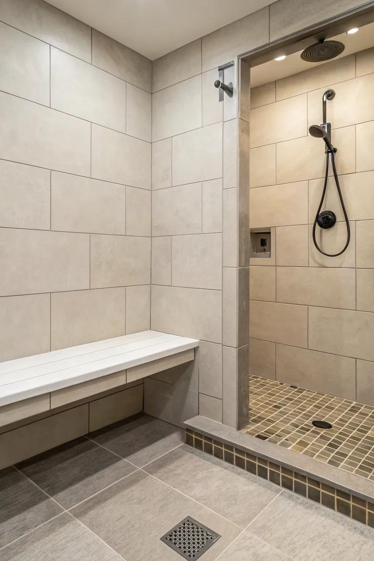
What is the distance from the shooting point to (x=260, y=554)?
160cm

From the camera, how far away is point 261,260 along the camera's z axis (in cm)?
340

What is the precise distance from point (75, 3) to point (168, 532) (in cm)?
286

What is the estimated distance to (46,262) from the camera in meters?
2.20

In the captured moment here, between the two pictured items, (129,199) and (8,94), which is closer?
(8,94)

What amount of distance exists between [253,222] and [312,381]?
1.45m

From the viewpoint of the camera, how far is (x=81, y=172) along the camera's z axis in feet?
7.78

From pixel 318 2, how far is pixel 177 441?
2.74 m

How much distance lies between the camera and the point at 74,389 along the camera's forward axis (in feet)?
6.09

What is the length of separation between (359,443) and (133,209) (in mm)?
2092

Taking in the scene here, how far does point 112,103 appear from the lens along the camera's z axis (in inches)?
100.0

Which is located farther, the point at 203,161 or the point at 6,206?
the point at 203,161

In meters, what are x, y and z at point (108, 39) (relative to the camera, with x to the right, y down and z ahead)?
(-0.54, -1.67, 2.49)

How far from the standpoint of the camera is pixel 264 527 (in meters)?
1.75

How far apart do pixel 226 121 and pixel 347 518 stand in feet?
7.41

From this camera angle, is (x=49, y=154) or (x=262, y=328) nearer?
(x=49, y=154)

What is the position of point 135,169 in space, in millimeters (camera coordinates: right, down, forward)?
(-382, -826, 2731)

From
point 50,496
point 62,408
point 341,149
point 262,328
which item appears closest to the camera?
point 50,496

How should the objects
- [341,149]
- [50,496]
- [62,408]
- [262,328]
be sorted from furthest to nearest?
[262,328] > [341,149] > [62,408] > [50,496]

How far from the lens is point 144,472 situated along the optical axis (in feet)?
7.06

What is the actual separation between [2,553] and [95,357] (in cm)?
93

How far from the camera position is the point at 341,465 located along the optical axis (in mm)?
1995

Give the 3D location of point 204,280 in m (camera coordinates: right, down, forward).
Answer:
(0.12, 0.00, 2.55)
